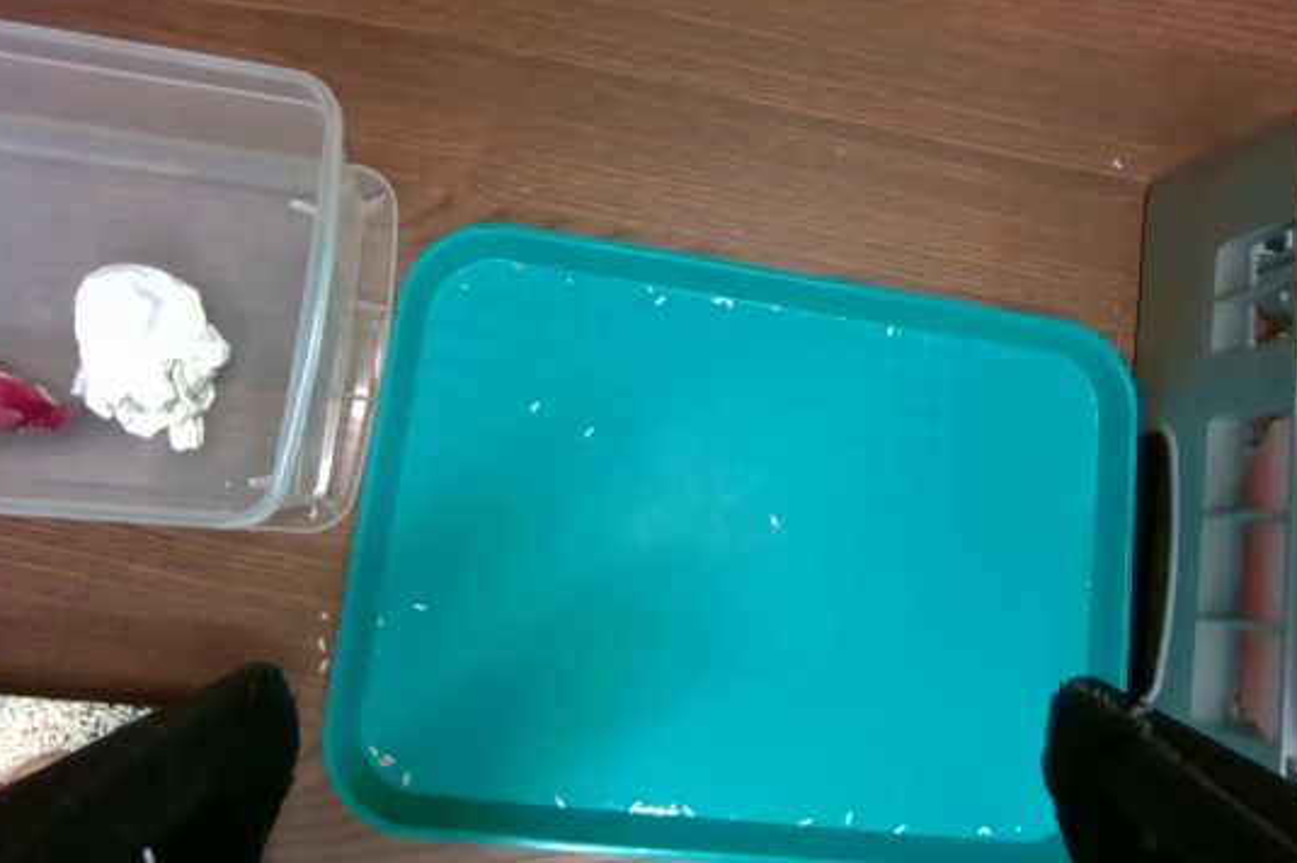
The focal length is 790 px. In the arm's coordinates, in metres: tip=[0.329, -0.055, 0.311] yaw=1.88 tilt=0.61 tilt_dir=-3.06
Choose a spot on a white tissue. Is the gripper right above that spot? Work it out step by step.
White tissue: pixel (151, 343)
Going straight down, the gripper lands at: (571, 578)
Gap right in the picture ≈ -0.191 m
Gap up in the picture ≈ 0.105 m
Picture right, in the arm's axes = (cos(yaw), sin(yaw)) = (cos(1.88), sin(1.88)) = (-0.304, 0.953)
Picture up, in the arm's axes = (-sin(yaw), cos(yaw)) = (-0.953, -0.304)
Move = gap right × picture right + gap up × picture up = -0.191 × (-0.304, 0.953) + 0.105 × (-0.953, -0.304) = (-0.042, -0.214) m
Target = tip + move = (0.329, -0.055) + (-0.042, -0.214) = (0.287, -0.269) m
Length of the move = √((-0.042)² + (-0.214)²) = 0.218 m
Lined up (within 0.02 m)? 0.218 ≥ 0.02, so no
